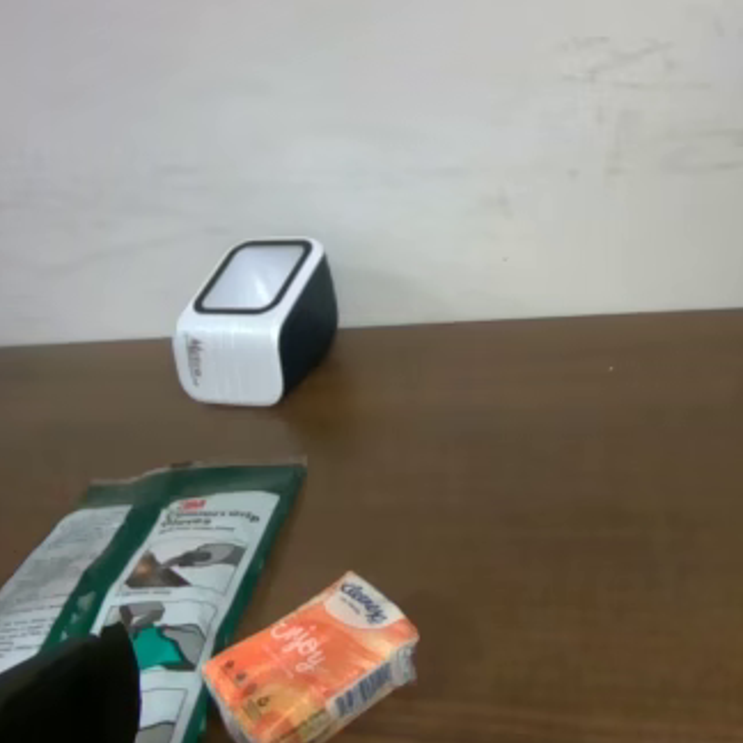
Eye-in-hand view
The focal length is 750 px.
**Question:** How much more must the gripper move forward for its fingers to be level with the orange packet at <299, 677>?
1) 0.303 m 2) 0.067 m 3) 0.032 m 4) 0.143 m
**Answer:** 4) 0.143 m

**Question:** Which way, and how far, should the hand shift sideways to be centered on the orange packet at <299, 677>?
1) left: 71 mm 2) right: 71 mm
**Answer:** 1) left: 71 mm

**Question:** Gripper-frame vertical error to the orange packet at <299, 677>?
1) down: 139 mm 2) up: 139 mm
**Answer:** 1) down: 139 mm

